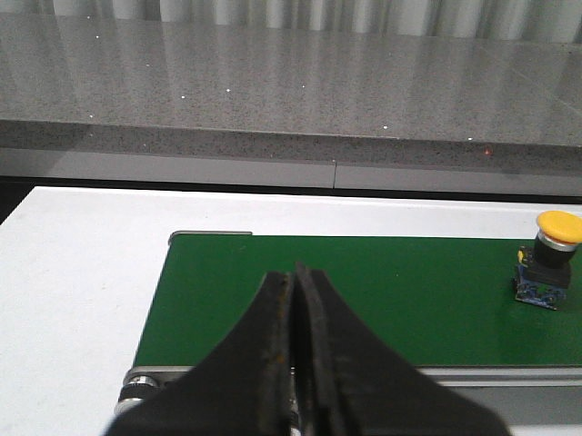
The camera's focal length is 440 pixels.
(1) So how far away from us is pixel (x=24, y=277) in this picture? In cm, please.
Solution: 46.8 centimetres
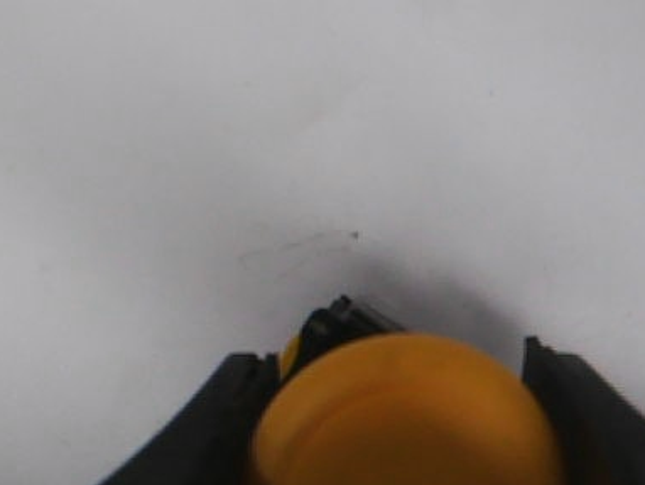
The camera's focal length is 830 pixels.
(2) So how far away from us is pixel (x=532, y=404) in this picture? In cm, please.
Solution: 10.0 centimetres
